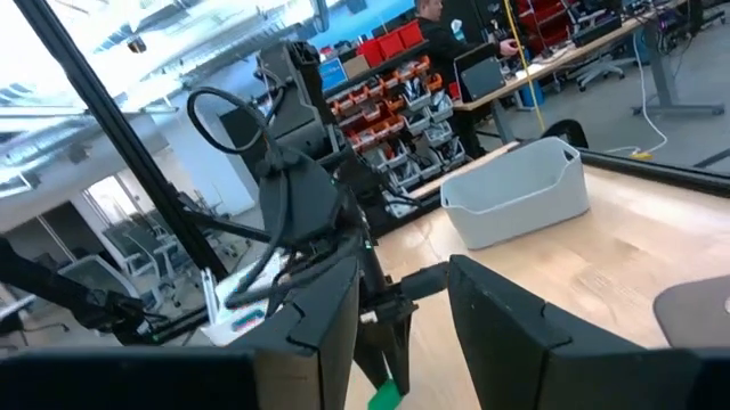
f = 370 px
1. how far forward along the tool axis is the grey bin @ x=533, y=199 relative to the finger tips
[1] 0.372 m [2] 0.181 m
1
2. gripper has to go left to reach the grey bin @ x=533, y=199?
[1] No [2] Yes
1
